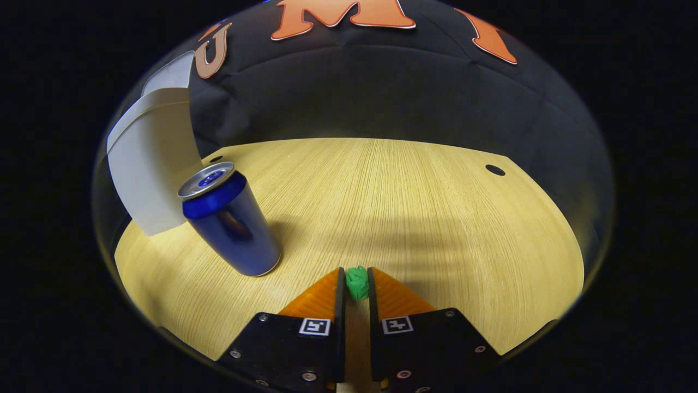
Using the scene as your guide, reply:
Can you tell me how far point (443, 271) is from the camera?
0.444ft

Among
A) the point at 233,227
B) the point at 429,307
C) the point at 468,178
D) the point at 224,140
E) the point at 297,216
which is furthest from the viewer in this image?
the point at 224,140

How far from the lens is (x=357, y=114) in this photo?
383 millimetres

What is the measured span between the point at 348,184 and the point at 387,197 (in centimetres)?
6.5

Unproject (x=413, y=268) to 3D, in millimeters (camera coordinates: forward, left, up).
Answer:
(143, -61, -70)

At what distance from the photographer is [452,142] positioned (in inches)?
14.76

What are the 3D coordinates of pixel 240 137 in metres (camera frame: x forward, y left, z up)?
(0.491, 0.380, 0.257)

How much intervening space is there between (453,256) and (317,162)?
0.288 m

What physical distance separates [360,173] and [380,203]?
0.089 meters

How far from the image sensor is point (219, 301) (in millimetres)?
110

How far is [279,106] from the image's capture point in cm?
39.0

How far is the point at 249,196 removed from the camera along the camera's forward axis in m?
0.114

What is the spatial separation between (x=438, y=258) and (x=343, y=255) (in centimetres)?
9.5

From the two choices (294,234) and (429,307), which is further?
(294,234)

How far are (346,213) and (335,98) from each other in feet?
1.096

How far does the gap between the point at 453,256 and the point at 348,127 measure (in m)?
0.406

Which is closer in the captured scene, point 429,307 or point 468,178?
point 429,307

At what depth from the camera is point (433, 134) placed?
37.5 centimetres

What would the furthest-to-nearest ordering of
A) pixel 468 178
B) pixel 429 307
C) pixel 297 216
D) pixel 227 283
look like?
pixel 468 178 → pixel 297 216 → pixel 227 283 → pixel 429 307

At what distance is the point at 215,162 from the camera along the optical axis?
0.414m

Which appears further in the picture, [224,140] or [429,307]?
[224,140]

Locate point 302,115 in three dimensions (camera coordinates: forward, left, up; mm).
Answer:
(408, 123, 264)

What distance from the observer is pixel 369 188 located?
0.824 feet
